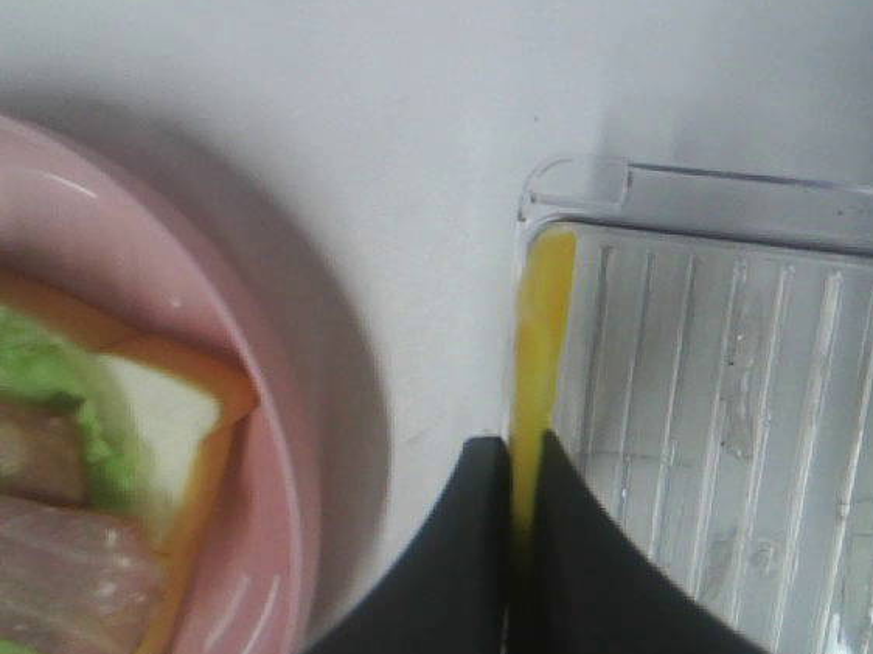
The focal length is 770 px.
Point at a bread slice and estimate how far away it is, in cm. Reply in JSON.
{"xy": [184, 395], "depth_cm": 20.2}
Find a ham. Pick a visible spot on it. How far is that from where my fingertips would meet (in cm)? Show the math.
Where the fingertips would meet: pixel (498, 491), depth ≈ 12.0 cm
Ham: pixel (39, 440), depth ≈ 20.0 cm
Forward = object depth - fingertip depth = 20.0 - 12.0 = 8.0 cm
Right of the fingertips ≈ -11.7 cm
Down from the fingertips ≈ 0.7 cm
Total distance = sqrt(forward^2 + right^2 + down^2) = sqrt(8.0^2 + (-11.7)^2 + 0.7^2) = 14.2 cm
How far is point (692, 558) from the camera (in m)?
0.210
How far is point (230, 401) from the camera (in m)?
0.204
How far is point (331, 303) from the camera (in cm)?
21.7
